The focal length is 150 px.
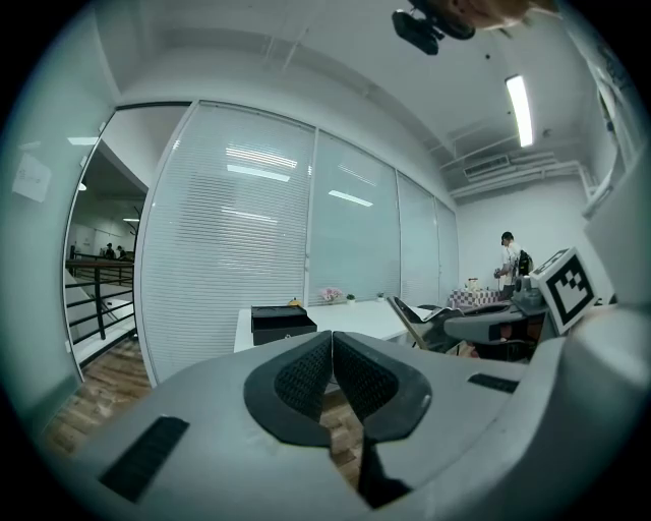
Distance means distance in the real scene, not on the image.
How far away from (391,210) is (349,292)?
1003 mm

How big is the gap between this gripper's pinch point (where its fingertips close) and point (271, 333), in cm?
47.3

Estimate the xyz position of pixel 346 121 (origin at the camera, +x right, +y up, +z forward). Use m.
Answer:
(0.220, 1.548, 1.376)

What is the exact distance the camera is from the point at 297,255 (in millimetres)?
1043

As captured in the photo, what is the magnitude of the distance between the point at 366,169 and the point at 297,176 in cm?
78.3

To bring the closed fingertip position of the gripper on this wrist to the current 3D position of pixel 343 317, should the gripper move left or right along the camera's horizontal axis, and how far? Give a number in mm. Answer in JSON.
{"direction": "right", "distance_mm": 84}

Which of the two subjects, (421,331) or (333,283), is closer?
(421,331)

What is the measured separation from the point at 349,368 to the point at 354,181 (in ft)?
4.919

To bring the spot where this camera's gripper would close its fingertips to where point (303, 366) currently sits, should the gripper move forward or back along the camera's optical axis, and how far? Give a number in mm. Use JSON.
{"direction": "back", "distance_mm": 38}

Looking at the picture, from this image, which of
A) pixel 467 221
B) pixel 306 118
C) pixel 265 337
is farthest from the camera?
pixel 467 221

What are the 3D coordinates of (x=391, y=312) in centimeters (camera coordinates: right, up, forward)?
(41.7, -34.9, 92.3)

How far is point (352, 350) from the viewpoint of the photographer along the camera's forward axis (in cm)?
8.4

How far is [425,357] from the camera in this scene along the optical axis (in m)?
0.060

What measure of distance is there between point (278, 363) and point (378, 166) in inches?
76.10

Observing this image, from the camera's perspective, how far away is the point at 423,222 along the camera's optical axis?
1.875 meters

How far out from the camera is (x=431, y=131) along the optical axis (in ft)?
6.135

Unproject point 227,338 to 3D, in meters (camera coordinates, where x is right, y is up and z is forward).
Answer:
(-0.610, -0.487, 0.785)

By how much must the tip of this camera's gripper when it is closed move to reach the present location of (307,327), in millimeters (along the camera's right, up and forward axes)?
(-79, -199, 429)

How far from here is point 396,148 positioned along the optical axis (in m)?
1.772

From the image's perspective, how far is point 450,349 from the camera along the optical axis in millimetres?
164

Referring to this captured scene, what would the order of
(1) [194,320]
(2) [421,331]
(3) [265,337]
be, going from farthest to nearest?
1. (1) [194,320]
2. (3) [265,337]
3. (2) [421,331]

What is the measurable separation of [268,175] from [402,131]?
2462mm

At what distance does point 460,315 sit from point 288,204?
108.6 centimetres

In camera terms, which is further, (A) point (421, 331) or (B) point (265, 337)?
(B) point (265, 337)

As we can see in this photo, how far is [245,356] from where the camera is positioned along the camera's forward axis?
67 mm

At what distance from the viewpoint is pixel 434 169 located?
2374 mm
